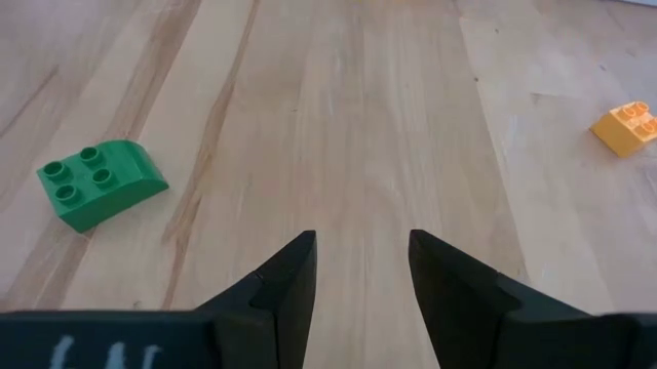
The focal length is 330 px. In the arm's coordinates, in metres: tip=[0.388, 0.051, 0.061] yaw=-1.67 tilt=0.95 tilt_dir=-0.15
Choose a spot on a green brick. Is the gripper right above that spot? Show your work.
Green brick: pixel (100, 182)
Spot straight below the gripper: (342, 294)
Offset right in the image ≈ -0.111 m
Offset up in the image ≈ 0.039 m
Image right, in the arm's axes = (cos(yaw), sin(yaw)) = (cos(-1.67), sin(-1.67)) = (-0.099, -0.995)
Image up, in the arm's axes = (-sin(yaw), cos(yaw)) = (0.995, -0.099)
Move = offset right * image right + offset up * image up = -0.111 * (-0.099, -0.995) + 0.039 * (0.995, -0.099) = (0.050, 0.107) m
Goal = tip + move = (0.388, 0.051) + (0.050, 0.107) = (0.438, 0.158) m
Distance to move = sqrt(0.050^2 + 0.107^2) = 0.118 m
Lined up (within 0.02 m)? 0.118 >= 0.02, so no
